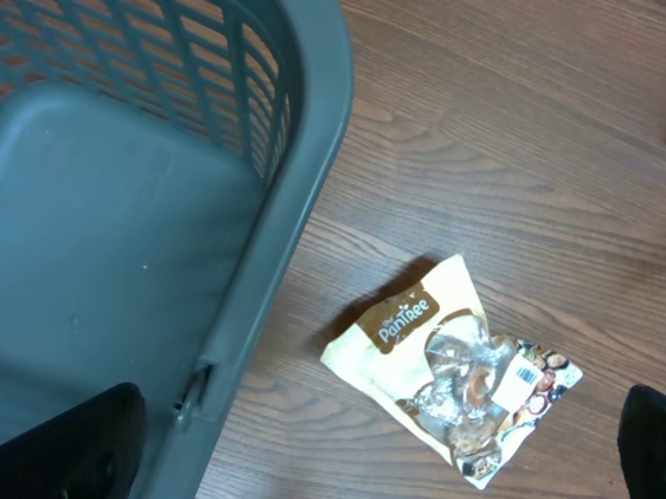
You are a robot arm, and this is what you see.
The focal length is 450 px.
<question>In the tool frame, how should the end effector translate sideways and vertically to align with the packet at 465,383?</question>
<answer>Go 8.2 cm right and 22.1 cm down.</answer>
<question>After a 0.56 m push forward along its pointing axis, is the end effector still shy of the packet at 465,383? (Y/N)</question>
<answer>N</answer>
